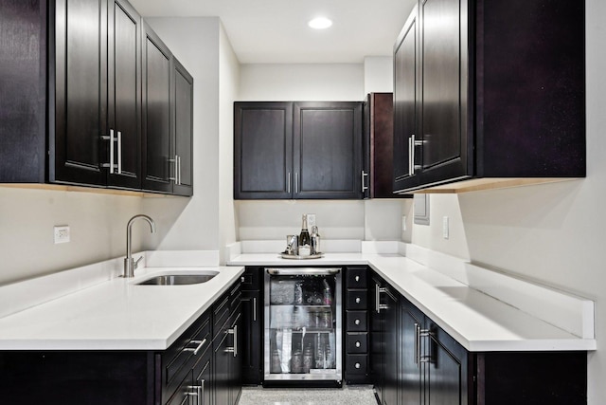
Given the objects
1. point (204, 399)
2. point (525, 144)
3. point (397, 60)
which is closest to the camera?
point (525, 144)

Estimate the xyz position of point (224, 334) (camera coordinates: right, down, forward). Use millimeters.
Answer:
(-442, 745, 2549)

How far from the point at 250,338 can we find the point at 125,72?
2.12 meters

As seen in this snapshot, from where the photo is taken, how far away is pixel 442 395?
1.63 metres

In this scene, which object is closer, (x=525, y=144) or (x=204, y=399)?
(x=525, y=144)

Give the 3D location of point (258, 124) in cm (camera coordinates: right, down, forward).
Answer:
(-37, -66, 383)

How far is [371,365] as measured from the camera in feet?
11.1

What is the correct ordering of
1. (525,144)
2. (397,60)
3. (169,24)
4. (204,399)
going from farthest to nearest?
(169,24) → (397,60) → (204,399) → (525,144)

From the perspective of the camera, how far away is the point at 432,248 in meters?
3.08

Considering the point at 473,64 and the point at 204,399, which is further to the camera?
the point at 204,399

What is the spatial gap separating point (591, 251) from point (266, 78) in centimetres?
332

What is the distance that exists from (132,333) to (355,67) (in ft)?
11.0

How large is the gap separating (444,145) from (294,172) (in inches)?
88.5

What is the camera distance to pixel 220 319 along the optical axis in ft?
7.88

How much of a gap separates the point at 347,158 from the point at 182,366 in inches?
99.8

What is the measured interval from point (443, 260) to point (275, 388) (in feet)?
5.39

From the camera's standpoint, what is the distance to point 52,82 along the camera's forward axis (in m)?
1.43

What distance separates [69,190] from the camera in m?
2.08

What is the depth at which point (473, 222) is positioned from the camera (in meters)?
2.30

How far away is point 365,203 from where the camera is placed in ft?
13.3

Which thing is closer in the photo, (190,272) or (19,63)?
(19,63)

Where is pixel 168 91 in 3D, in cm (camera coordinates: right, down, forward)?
(-79, -65, 264)

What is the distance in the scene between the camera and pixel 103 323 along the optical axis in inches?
63.9
